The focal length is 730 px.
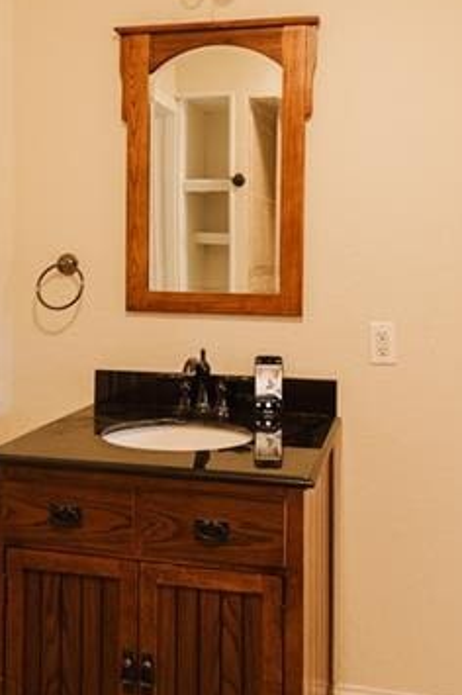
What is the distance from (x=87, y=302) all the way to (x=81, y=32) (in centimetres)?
87

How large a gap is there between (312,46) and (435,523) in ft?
4.73

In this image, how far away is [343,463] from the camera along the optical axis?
86.6 inches

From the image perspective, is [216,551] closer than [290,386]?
Yes

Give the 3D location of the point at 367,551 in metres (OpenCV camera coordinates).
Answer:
(0.41, 0.59, 2.23)

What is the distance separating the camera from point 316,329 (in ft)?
7.14

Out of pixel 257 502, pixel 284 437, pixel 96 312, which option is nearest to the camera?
pixel 257 502

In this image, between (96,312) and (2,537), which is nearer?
(2,537)

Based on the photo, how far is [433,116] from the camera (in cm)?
202

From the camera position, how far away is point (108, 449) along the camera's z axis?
5.89 feet

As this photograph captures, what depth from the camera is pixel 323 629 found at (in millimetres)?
2081

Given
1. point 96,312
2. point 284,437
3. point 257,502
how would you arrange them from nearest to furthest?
point 257,502, point 284,437, point 96,312

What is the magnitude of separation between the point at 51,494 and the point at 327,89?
52.7 inches

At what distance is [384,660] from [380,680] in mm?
60

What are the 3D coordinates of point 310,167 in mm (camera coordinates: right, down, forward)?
(238, -541, 2125)

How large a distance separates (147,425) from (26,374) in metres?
0.57

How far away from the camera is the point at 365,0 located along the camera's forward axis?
79.5 inches

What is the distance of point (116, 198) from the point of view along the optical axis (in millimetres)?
2297

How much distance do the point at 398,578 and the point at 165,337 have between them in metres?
0.99

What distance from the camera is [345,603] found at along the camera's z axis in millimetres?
2264

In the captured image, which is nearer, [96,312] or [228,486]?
[228,486]

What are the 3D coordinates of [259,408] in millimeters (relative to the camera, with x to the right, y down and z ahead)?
(80, 158, 2025)

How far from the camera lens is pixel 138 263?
89.8 inches
